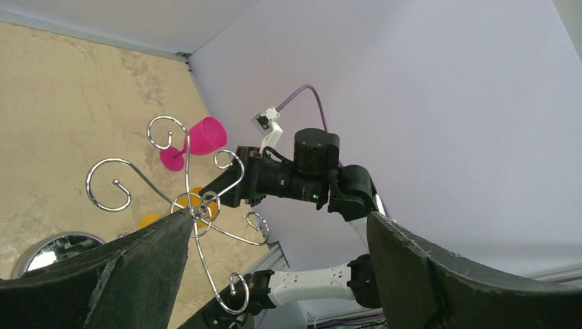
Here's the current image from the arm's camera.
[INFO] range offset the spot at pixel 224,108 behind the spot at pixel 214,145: 13.4 in
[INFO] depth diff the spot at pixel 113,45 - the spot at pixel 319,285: 6.0 in
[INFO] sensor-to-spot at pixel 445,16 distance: 28.3 in
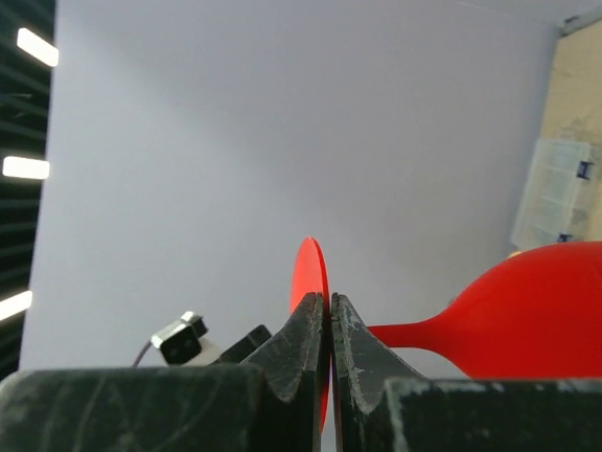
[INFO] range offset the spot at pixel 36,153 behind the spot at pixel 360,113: 84.5 in
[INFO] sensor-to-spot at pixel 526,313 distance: 6.4 in
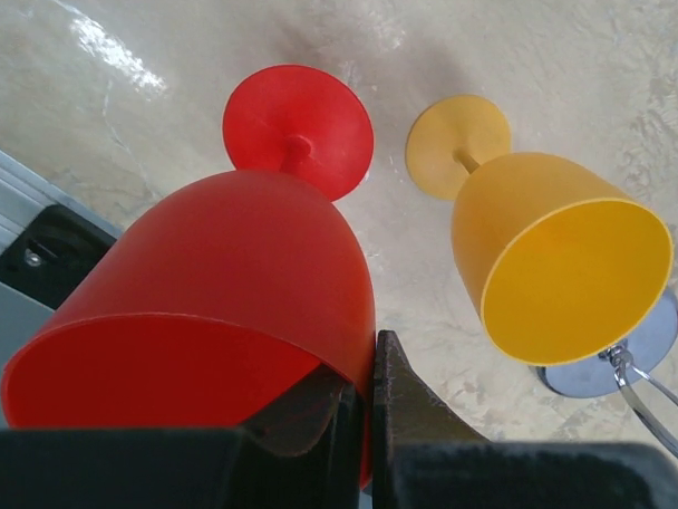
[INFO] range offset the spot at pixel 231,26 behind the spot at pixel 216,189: 5.6 in
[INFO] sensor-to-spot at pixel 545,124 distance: 12.5 in
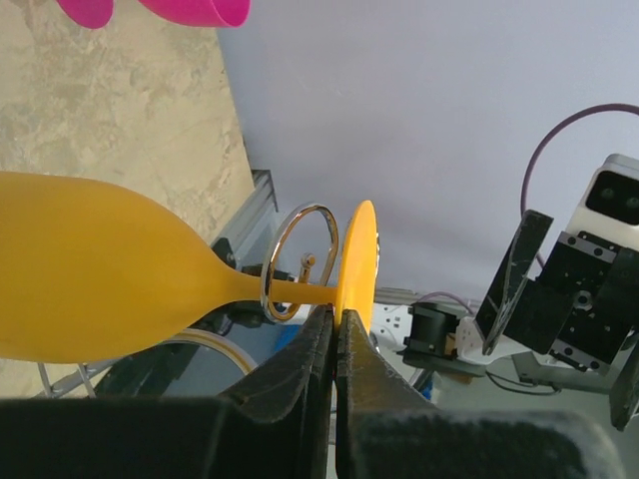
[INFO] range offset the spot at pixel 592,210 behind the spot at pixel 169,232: 5.0 in
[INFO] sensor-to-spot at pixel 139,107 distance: 21.3 in
